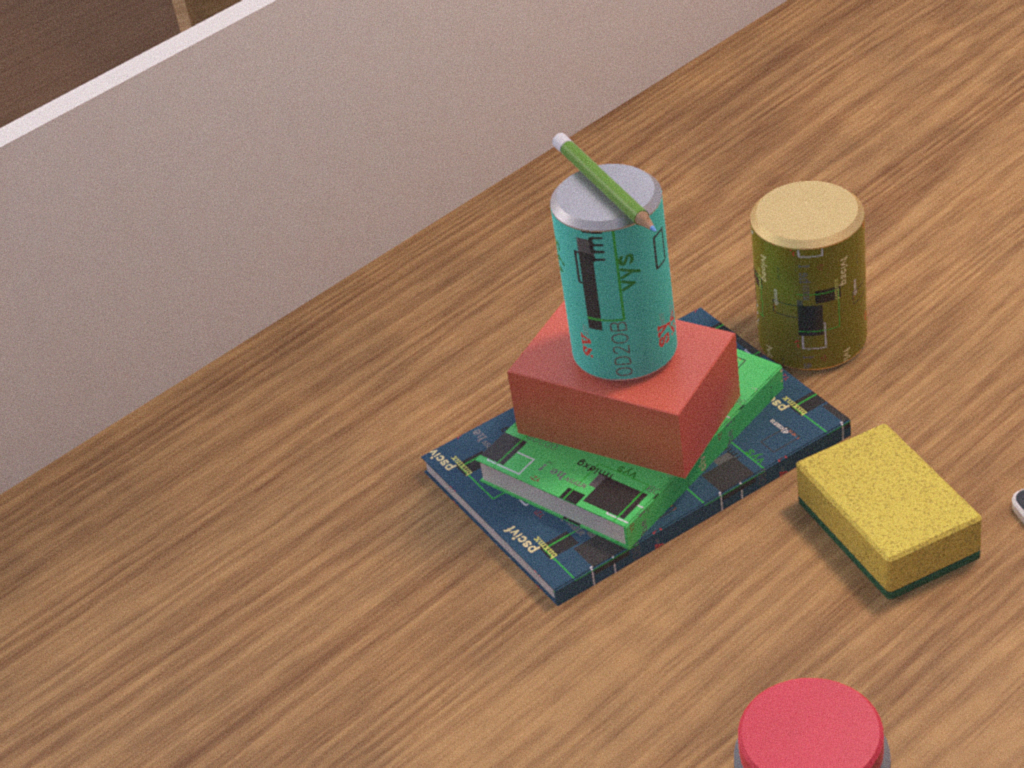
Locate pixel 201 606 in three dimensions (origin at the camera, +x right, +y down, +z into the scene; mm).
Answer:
(-195, 140, 1208)

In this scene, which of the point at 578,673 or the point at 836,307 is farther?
the point at 836,307

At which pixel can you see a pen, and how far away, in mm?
[603, 181], 1120 mm

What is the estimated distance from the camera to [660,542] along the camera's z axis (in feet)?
3.908

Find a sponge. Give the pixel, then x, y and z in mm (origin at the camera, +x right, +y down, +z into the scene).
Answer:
[889,511], at (224, 76, 1141)

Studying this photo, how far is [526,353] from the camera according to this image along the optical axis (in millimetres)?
1218

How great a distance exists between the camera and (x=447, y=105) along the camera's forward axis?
145.3 centimetres

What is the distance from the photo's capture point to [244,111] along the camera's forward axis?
1324 mm

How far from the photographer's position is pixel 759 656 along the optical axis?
111.5cm

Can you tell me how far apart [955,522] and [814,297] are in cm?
19.8

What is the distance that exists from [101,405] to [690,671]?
1.573 ft

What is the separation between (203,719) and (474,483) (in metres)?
0.232

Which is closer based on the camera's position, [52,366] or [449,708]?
[449,708]

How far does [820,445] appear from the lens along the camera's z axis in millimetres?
1234

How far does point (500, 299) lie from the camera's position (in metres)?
1.409

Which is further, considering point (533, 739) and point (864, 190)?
point (864, 190)

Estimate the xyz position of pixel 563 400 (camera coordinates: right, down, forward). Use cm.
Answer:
(3.2, 1.0, 119.8)

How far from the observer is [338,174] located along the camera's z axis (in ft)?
4.616

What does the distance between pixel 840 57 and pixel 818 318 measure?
409 mm
